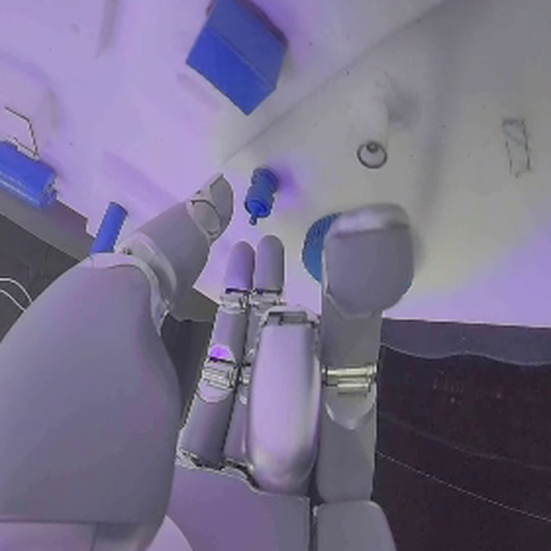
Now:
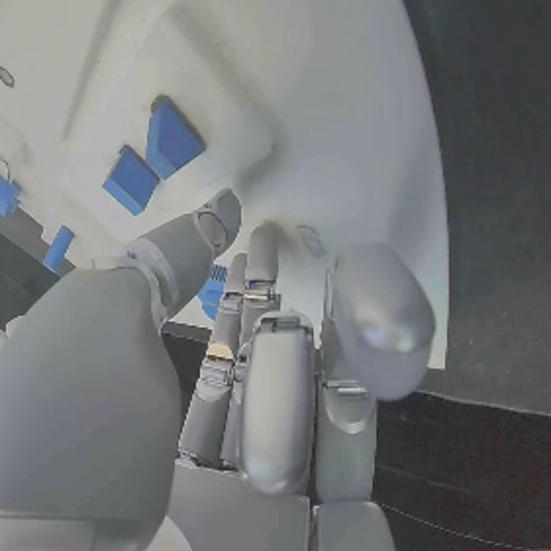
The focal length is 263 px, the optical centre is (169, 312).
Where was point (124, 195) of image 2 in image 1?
[234, 75]
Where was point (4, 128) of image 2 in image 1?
[21, 75]
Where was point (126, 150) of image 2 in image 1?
[226, 3]
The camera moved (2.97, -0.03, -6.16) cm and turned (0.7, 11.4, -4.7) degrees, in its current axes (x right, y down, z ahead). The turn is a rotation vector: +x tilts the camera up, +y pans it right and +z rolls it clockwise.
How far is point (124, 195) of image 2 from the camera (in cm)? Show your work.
In image 1: (234, 75)
Lens distortion: too large to triangulate
Depth by eye ≈ 11.7 cm
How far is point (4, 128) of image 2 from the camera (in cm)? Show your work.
In image 1: (21, 75)
Lens distortion: too large to triangulate
Depth by eye ≈ 15.3 cm
